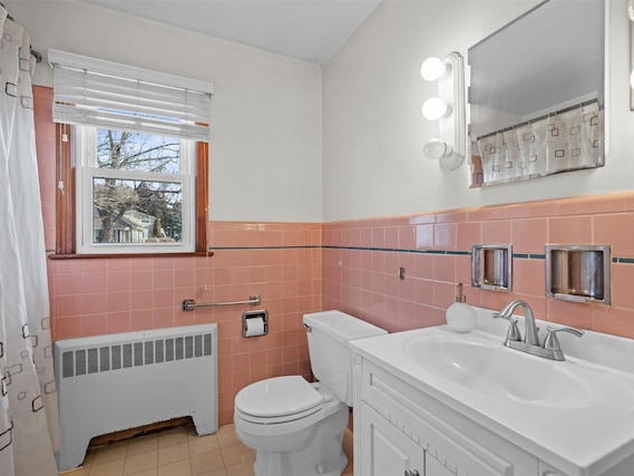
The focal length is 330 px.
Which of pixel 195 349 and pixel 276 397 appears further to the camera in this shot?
pixel 195 349

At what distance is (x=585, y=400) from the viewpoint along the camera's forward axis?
730 mm

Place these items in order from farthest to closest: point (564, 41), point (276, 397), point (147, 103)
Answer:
point (147, 103), point (276, 397), point (564, 41)

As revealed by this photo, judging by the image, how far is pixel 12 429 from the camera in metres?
1.41

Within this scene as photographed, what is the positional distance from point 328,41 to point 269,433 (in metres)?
2.18

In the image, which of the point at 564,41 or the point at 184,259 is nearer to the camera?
the point at 564,41

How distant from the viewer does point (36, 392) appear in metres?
1.46

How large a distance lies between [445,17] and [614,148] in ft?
2.86

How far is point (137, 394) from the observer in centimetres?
183

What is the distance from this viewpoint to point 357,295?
1944mm

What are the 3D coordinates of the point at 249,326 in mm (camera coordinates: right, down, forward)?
(-429, 558, 2107)

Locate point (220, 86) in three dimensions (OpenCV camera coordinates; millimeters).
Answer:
(-605, -948, 2084)

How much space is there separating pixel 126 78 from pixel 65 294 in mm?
1209

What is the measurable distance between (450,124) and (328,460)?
167cm

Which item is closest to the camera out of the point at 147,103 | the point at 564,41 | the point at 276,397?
the point at 564,41

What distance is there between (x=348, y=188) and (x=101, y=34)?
159 centimetres

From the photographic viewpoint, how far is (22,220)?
60.6 inches

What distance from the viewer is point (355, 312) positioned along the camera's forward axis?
76.8 inches

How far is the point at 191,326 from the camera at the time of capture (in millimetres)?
1984

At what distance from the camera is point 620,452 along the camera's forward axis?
0.51 m

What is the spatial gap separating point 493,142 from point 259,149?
145 centimetres

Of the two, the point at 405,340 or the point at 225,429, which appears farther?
the point at 225,429

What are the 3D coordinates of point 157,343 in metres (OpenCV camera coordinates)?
(-0.90, 0.60, 1.89)
